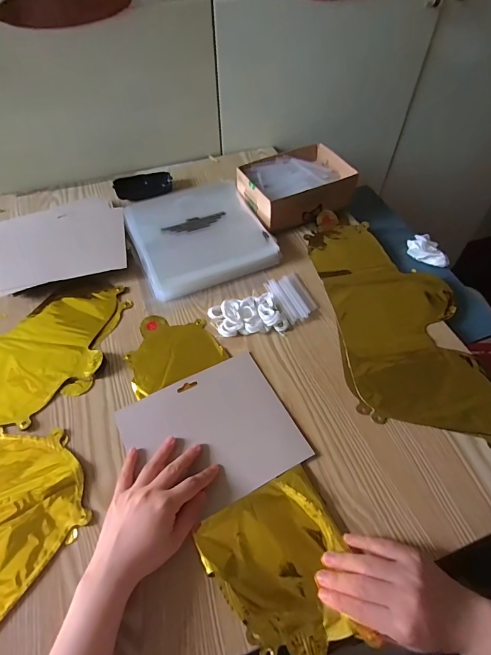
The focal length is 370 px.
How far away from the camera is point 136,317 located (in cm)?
56.6

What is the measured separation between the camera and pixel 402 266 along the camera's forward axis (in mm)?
665

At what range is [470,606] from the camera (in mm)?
338

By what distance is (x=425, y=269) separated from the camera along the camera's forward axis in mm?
647

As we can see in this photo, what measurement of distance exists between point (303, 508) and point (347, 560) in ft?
0.210

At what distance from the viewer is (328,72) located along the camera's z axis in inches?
31.87

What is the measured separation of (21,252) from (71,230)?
89 mm

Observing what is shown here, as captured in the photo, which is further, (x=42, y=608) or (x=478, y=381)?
(x=478, y=381)

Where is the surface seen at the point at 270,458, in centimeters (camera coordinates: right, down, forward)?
(3.0, 15.3, 43.8)

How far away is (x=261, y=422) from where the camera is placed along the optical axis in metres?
0.466

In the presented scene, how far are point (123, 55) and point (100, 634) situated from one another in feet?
2.782

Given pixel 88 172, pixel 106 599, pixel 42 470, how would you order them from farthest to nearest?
pixel 88 172 → pixel 42 470 → pixel 106 599

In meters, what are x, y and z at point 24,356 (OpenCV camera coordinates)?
(-0.308, 0.041, 0.522)

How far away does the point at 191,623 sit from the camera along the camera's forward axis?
350mm

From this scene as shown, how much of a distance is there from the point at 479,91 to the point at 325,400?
49.00 inches

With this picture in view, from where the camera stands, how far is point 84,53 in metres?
0.668

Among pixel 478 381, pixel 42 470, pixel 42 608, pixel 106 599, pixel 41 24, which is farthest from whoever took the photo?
pixel 41 24

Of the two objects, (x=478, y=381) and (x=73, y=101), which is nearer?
(x=478, y=381)

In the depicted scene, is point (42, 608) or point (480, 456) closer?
point (42, 608)

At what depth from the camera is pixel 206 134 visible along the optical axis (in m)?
0.813

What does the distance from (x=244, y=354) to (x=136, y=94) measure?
579 millimetres

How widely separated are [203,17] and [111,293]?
51.6 cm

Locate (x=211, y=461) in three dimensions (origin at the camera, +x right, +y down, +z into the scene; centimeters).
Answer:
(-3.9, 15.7, 43.7)
